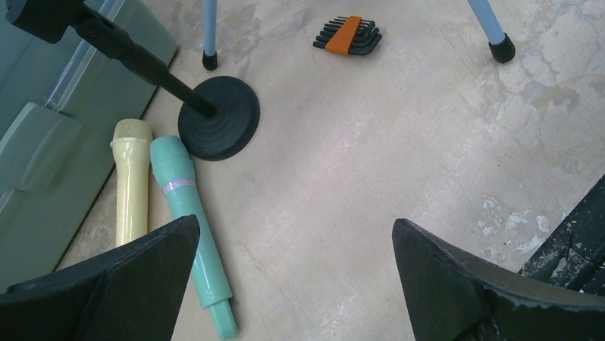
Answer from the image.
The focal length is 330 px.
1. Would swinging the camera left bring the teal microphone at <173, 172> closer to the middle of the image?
yes
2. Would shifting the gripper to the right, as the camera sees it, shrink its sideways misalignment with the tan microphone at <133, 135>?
no
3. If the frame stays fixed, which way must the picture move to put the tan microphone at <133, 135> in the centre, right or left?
right
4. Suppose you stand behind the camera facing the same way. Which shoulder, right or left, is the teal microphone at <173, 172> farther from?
right
